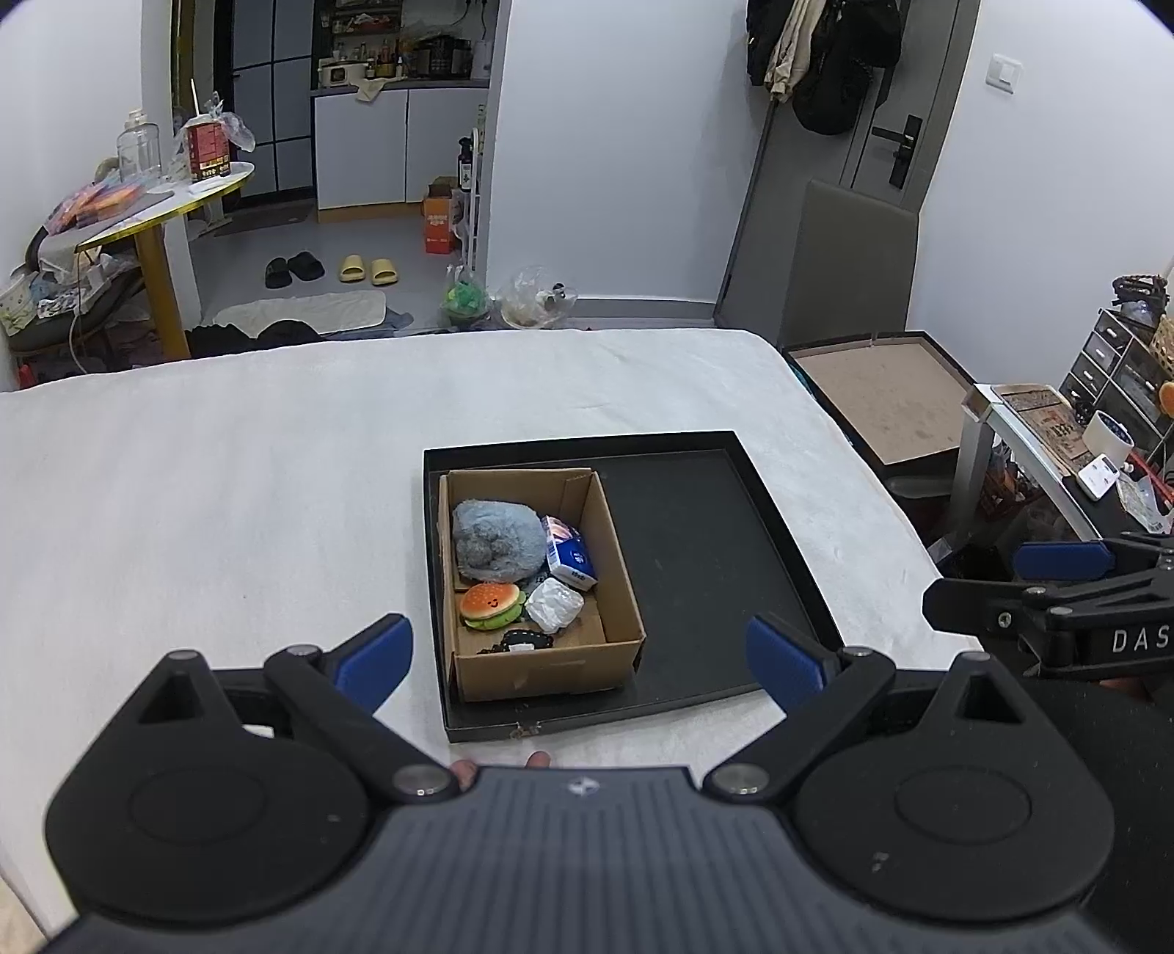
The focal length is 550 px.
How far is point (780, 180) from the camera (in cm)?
155.0
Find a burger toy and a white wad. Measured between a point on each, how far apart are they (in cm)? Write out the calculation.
Burger toy: pixel (490, 604), depth ≈ 49.2 cm
White wad: pixel (555, 604), depth ≈ 48.9 cm
Offset in the image plane ≈ 6.0 cm
Depth offset = 49.2 - 48.9 = 0.3 cm
Total distance = √(offset in the image plane² + depth offset²) = √(6.0² + 0.3²) = 6.0 cm
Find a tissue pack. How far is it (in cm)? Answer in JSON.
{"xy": [573, 556], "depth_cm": 53.3}
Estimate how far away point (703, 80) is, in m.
1.387
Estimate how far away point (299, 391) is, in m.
0.754
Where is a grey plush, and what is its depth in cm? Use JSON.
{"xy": [497, 534], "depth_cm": 49.7}
